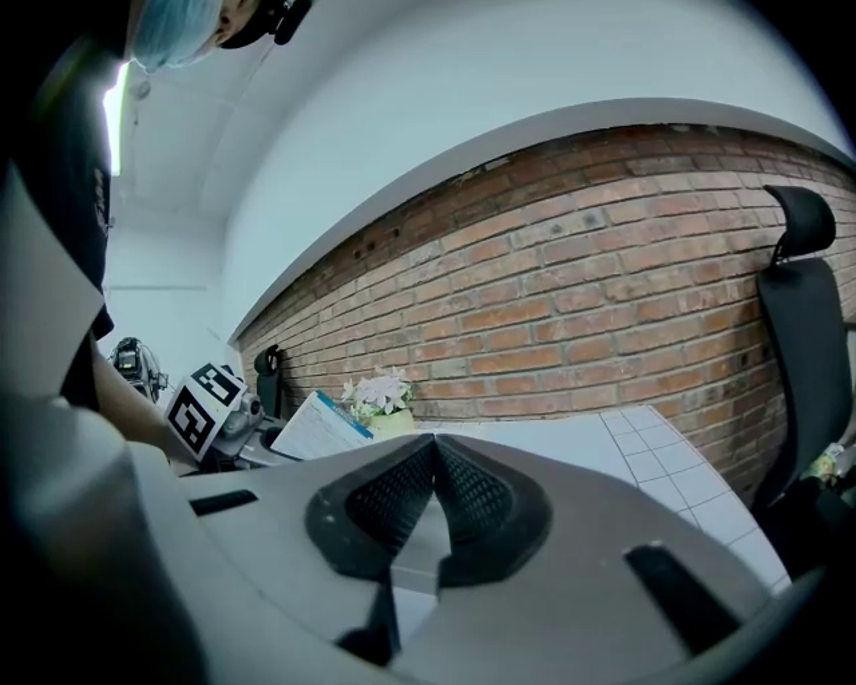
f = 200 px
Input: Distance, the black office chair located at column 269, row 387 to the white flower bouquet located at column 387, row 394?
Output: 1012 mm
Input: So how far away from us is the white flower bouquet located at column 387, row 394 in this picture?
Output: 491 mm
